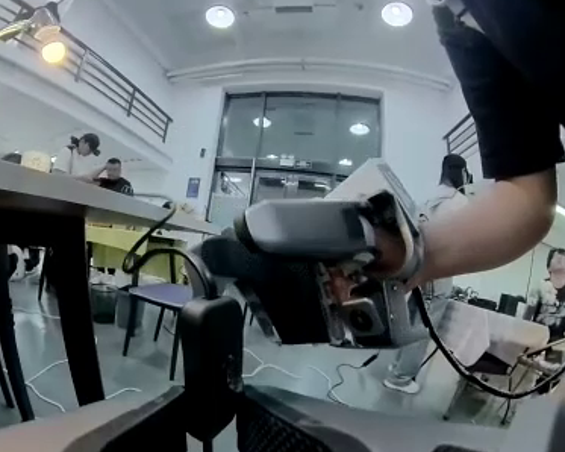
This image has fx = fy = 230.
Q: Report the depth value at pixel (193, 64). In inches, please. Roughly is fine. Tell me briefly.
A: From the lens, pixel (193, 64) is about 186in away.
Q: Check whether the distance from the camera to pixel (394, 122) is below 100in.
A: No
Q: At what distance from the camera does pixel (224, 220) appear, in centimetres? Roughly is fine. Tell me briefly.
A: From the lens, pixel (224, 220) is about 482cm away.
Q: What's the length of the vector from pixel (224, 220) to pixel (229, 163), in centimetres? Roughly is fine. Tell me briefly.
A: Measured in 3D, the distance from pixel (224, 220) to pixel (229, 163) is 127cm.
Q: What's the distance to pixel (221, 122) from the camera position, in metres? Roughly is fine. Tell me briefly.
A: Pixel (221, 122) sits 5.09m from the camera.
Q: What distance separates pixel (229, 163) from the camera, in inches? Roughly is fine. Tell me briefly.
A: From the lens, pixel (229, 163) is about 195in away.
